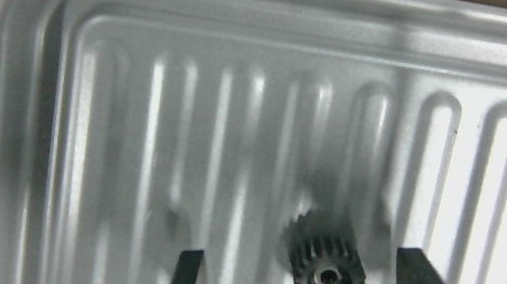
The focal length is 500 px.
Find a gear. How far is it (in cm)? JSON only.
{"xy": [329, 274], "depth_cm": 15.4}
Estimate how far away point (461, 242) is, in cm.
16.0
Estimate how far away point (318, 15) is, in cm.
14.8
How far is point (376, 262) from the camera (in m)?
0.161
